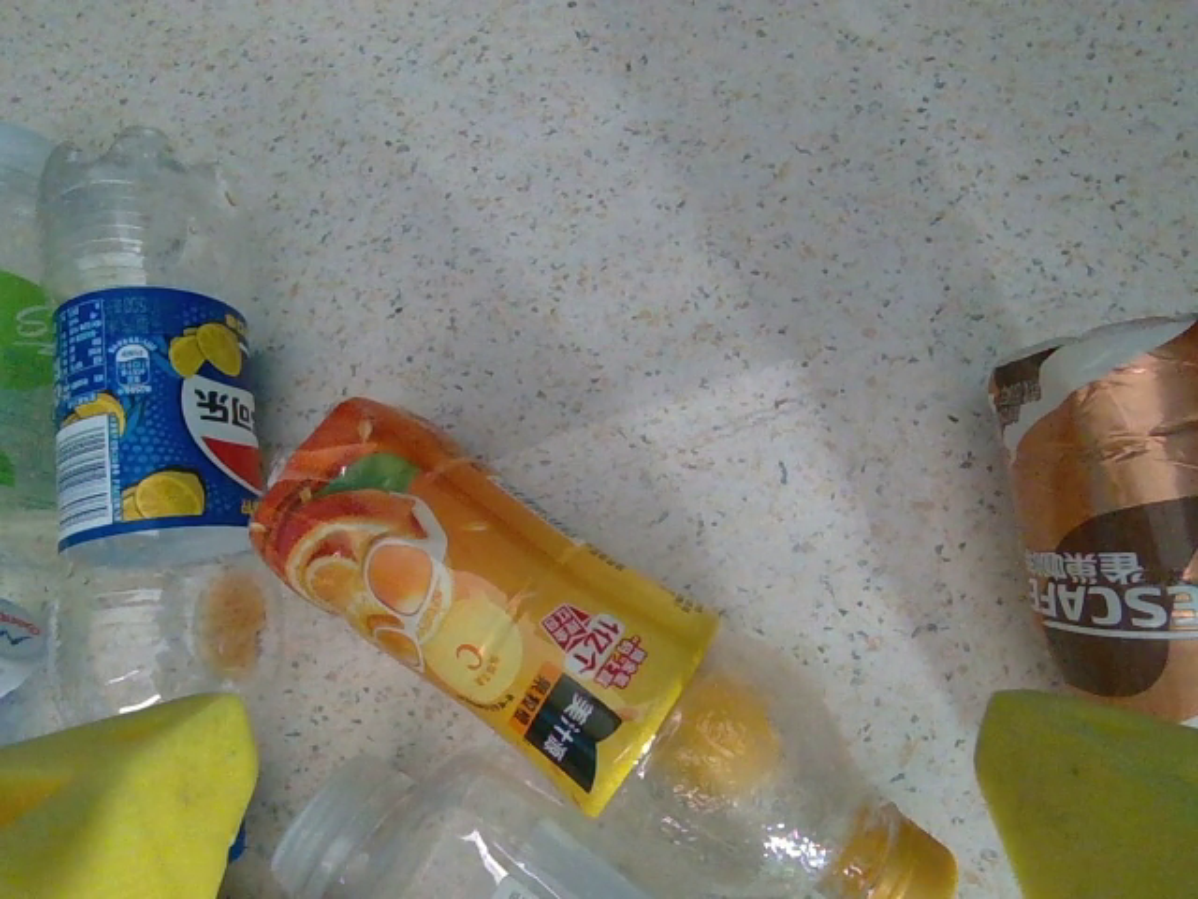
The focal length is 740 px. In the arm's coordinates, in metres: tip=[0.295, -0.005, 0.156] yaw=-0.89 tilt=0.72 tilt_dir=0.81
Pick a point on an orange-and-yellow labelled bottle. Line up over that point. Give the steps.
Orange-and-yellow labelled bottle: at (478, 618)
Spot straight below the gripper: (653, 691)
Error right in the picture ~ -0.044 m
Error up in the picture ~ 0.017 m
Picture right, in the arm's axes = (cos(yaw), sin(yaw)) = (cos(-0.89), sin(-0.89)) = (0.629, -0.777)
Picture up, in the arm's axes = (-sin(yaw), cos(yaw)) = (0.777, 0.629)
Move = error right * picture right + error up * picture up = -0.044 * (0.629, -0.777) + 0.017 * (0.777, 0.629) = (-0.014, 0.045) m
Goal = tip + move = (0.295, -0.005) + (-0.014, 0.045) = (0.281, 0.040) m
Distance to move = sqrt((-0.014)**2 + 0.045**2) = 0.047 m
Already lined up (within 0.02 m)? 0.047 >= 0.02, so no
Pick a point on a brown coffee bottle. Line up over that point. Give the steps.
Brown coffee bottle: at (1114, 544)
Spot straight below the gripper: (653, 691)
Error right in the picture ~ 0.112 m
Error up in the picture ~ 0.032 m
Picture right, in the arm's axes = (cos(yaw), sin(yaw)) = (cos(-0.89), sin(-0.89)) = (0.629, -0.777)
Picture up, in the arm's axes = (-sin(yaw), cos(yaw)) = (0.777, 0.629)
Move = error right * picture right + error up * picture up = 0.112 * (0.629, -0.777) + 0.032 * (0.777, 0.629) = (0.095, -0.067) m
Goal = tip + move = (0.295, -0.005) + (0.095, -0.067) = (0.390, -0.072) m
Distance to move = sqrt(0.095**2 + (-0.067)**2) = 0.116 m
Already lined up (within 0.02 m)? 0.116 >= 0.02, so no
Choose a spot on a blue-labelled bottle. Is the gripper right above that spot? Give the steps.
Blue-labelled bottle: at (150, 401)
Spot straight below the gripper: (653, 691)
Error right in the picture ~ -0.147 m
Error up in the picture ~ 0.082 m
Picture right, in the arm's axes = (cos(yaw), sin(yaw)) = (cos(-0.89), sin(-0.89)) = (0.629, -0.777)
Picture up, in the arm's axes = (-sin(yaw), cos(yaw)) = (0.777, 0.629)
Move = error right * picture right + error up * picture up = -0.147 * (0.629, -0.777) + 0.082 * (0.777, 0.629) = (-0.029, 0.166) m
Goal = tip + move = (0.295, -0.005) + (-0.029, 0.166) = (0.266, 0.161) m
Distance to move = sqrt((-0.029)**2 + 0.166**2) = 0.169 m
Lined up (within 0.02 m)? 0.169 >= 0.02, so no
